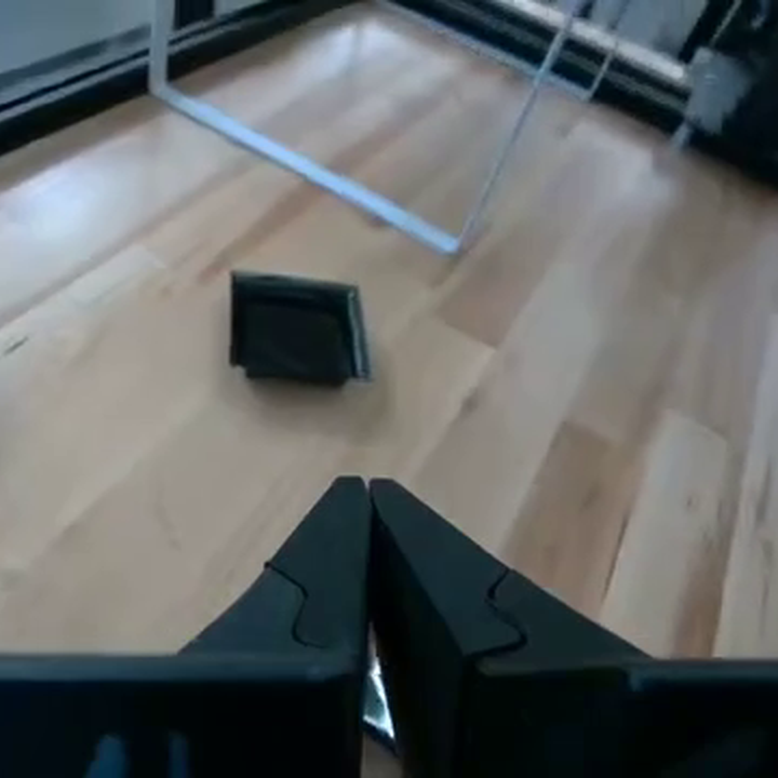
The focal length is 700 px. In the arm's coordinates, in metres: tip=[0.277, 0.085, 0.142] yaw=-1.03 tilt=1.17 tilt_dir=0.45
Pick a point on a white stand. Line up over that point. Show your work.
White stand: pixel (184, 104)
Spot straight below the gripper: below the image
Error right in the image: about -0.073 m
Error up in the image: about 0.384 m
Image right, in the arm's axes = (cos(yaw), sin(yaw)) = (cos(-1.03), sin(-1.03)) = (0.515, -0.857)
Image up, in the arm's axes = (-sin(yaw), cos(yaw)) = (0.857, 0.515)
Move = error right * image right + error up * image up = -0.073 * (0.515, -0.857) + 0.384 * (0.857, 0.515) = (0.291, 0.260) m
New position = tip + move = (0.277, 0.085) + (0.291, 0.260) = (0.568, 0.345) m
Distance to move = sqrt(0.291^2 + 0.260^2) = 0.390 m
Already lined up (within 0.02 m)? 0.390 >= 0.02, so no
